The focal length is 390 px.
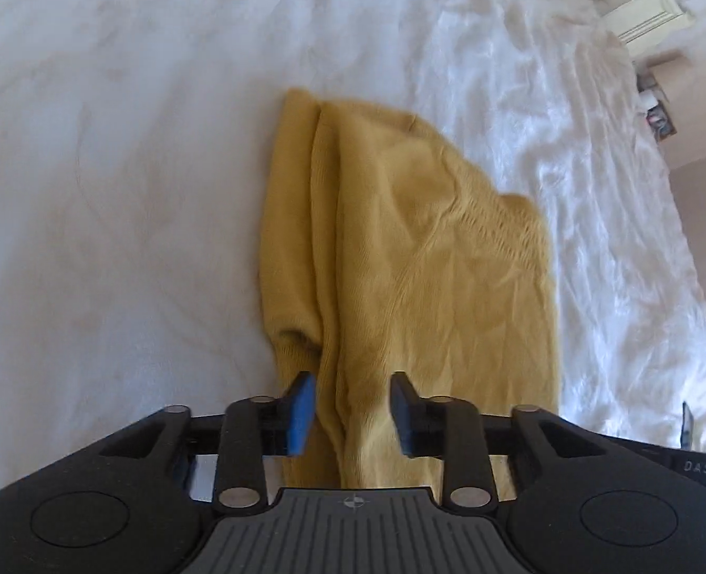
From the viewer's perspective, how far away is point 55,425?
110 millimetres

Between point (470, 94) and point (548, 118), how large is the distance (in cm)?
17.6

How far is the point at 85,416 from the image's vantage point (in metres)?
0.12

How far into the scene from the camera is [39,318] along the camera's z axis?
0.382ft

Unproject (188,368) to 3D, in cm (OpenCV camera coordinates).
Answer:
(-6.8, 3.4, 15.0)

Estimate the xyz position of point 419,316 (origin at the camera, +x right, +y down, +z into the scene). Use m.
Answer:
(0.034, 0.015, 0.197)

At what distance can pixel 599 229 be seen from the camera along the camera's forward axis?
1.392 feet

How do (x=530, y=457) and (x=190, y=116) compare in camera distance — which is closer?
(x=530, y=457)

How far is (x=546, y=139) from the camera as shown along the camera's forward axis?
1.300 ft

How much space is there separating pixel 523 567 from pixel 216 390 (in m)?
0.14

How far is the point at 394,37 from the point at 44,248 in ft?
0.95

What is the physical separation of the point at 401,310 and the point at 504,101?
0.30m

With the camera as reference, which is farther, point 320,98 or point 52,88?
point 320,98

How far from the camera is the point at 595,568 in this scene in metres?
0.04

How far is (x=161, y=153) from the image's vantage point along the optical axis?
0.538 feet

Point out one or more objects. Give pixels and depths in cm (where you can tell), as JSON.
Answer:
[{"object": "small yellow knit sweater", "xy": [426, 278], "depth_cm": 20.6}, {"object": "white embroidered bedspread", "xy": [95, 205], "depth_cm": 14.0}, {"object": "cream headboard", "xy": [657, 0]}]

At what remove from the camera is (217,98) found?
0.609ft

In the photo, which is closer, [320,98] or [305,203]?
[305,203]
